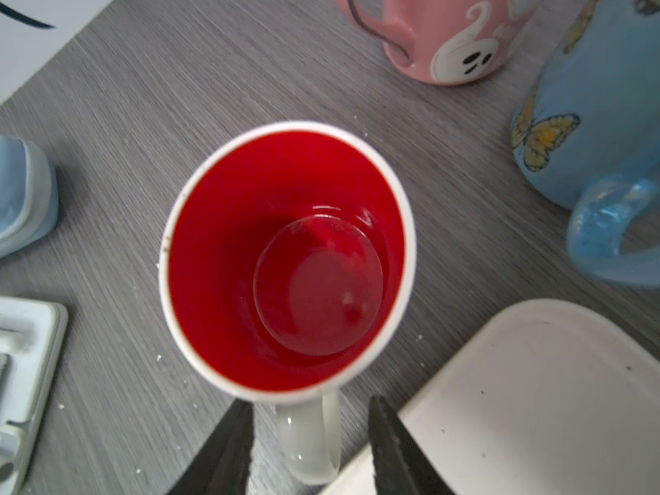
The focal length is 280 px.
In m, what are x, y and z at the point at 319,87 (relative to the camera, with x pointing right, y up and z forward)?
(-0.008, 0.106, 0.199)

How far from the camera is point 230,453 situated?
0.067m

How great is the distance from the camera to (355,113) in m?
0.190

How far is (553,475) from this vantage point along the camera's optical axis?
0.425ft

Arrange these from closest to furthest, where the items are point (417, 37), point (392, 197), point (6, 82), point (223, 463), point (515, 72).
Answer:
point (223, 463) → point (392, 197) → point (417, 37) → point (515, 72) → point (6, 82)

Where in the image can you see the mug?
[288,257]

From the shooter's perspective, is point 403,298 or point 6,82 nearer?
point 403,298

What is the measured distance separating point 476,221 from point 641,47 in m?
0.083

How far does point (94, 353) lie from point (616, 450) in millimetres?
284

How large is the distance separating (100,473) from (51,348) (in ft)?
0.260

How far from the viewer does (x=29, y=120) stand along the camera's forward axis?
0.233 meters

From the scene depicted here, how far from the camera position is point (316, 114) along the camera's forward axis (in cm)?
19.4

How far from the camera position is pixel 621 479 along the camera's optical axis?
0.417 ft

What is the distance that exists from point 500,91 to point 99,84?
0.314 meters

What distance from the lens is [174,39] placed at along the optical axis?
0.231m

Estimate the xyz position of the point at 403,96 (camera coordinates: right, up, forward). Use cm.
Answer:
(4.7, 9.3, 18.8)

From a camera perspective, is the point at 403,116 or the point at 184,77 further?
the point at 184,77

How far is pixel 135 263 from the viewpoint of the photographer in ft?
0.603
